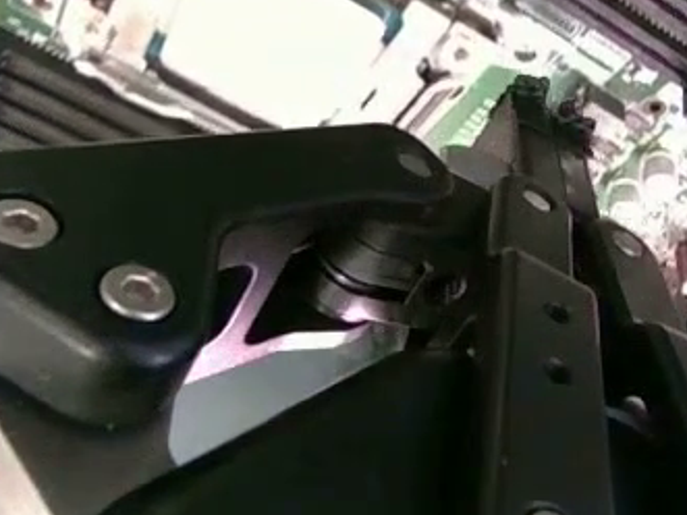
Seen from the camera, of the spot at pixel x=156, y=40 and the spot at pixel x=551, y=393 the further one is the spot at pixel x=156, y=40.
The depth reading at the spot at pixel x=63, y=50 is 205 millimeters.
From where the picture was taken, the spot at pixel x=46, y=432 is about 75 millimeters away.
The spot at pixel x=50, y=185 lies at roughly 83 millimeters from the camera.
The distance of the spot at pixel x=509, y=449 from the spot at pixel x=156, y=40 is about 143 millimeters.
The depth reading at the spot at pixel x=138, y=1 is 177 millimeters.
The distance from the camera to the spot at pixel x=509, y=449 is 69 millimeters.
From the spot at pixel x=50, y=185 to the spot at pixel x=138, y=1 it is 106 millimeters.
